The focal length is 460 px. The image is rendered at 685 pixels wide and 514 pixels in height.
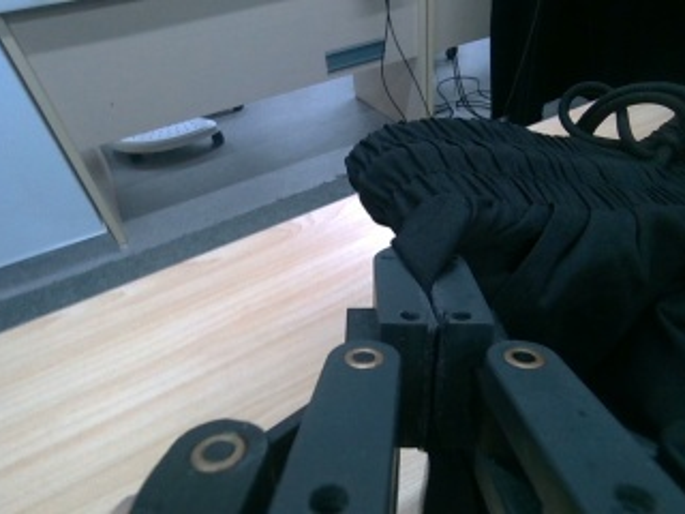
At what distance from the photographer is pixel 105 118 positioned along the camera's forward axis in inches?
50.37

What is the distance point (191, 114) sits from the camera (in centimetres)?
137.5

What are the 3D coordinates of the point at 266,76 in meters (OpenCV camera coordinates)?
(-0.226, -0.544, 1.401)

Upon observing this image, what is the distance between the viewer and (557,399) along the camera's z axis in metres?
0.060

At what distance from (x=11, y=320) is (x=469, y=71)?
2.065 metres

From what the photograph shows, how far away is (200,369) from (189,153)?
1.673 m

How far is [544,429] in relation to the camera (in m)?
0.055

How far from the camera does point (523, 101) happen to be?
1.511 m

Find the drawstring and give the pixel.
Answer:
(641,112)

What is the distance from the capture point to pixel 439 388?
81 mm

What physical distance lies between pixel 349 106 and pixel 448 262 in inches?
79.92

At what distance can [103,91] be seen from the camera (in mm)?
1237

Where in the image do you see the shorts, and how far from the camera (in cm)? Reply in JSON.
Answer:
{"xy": [576, 245], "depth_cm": 14.0}

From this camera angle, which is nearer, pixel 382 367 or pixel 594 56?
pixel 382 367

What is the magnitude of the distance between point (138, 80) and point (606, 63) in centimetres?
137.9

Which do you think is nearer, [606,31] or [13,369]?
[13,369]

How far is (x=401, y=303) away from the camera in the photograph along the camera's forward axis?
0.087 metres

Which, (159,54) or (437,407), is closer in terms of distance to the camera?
(437,407)

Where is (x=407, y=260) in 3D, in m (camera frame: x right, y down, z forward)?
(0.015, 0.001, 0.107)
